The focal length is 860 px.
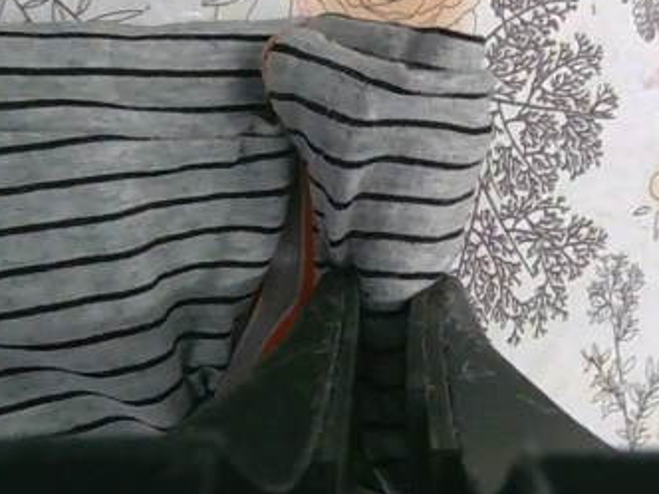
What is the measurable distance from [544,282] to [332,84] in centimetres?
8.6

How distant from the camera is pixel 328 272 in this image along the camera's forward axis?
0.452 feet

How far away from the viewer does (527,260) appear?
191 millimetres

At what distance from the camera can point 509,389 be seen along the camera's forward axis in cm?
9.0

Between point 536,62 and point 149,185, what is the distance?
8.9 centimetres

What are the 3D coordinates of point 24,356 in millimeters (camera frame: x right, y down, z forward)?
(-48, 17, 141)

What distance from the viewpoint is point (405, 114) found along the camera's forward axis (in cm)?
12.9

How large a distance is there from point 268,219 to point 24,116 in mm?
45

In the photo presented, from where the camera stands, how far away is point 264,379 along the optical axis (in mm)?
95

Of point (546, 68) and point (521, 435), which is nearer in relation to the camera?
point (521, 435)

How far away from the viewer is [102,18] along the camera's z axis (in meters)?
0.146

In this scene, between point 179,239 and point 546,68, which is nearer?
point 179,239

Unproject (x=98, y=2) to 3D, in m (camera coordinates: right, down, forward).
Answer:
(-0.039, -0.041, 0.145)

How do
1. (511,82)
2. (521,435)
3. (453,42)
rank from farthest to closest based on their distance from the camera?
(511,82) > (453,42) > (521,435)

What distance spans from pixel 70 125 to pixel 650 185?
0.444 ft

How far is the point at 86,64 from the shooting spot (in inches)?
5.61

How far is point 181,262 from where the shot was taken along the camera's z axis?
5.93 inches

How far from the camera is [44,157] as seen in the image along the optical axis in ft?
0.452

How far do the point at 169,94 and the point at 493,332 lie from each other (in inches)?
3.51

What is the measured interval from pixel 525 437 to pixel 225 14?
0.339 feet

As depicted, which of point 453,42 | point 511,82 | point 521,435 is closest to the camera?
point 521,435

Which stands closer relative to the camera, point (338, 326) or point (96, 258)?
point (338, 326)

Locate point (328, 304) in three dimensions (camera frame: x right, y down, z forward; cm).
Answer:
(0.0, 0.8, 12.1)
